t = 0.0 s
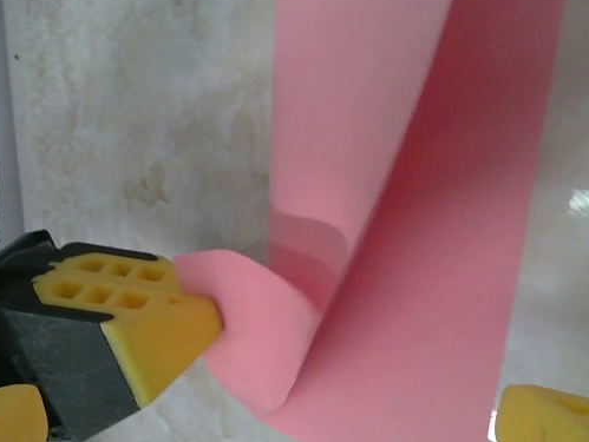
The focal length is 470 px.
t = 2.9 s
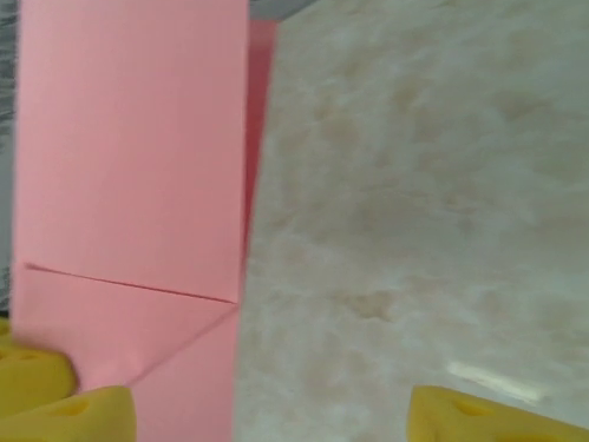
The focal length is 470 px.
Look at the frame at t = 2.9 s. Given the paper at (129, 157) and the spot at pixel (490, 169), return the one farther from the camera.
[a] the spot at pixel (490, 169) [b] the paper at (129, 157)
a
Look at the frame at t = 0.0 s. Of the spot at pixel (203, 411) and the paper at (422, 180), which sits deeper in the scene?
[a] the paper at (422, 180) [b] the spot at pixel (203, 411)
b
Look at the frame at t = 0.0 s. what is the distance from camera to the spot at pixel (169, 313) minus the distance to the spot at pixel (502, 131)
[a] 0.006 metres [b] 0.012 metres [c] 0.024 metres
c
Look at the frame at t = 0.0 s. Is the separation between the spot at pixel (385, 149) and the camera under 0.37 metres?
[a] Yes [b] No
a
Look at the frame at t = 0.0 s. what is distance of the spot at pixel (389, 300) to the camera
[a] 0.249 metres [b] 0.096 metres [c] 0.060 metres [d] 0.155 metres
d
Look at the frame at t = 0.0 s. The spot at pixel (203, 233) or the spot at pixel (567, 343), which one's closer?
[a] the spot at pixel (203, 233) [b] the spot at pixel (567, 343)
b
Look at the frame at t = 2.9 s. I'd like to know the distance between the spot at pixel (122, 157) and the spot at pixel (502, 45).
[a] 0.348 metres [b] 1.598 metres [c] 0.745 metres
a
